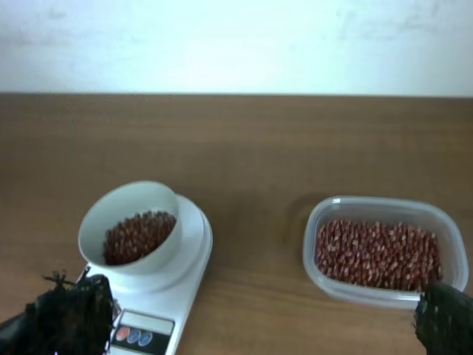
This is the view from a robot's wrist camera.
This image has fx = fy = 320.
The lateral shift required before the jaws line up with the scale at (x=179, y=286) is 10.9 centimetres left.
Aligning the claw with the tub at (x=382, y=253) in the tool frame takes 12.8 centimetres right and 16.1 centimetres down.
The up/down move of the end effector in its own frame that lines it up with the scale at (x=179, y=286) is 20.6 centimetres down.
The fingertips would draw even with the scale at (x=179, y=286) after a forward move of 22.0 centimetres.
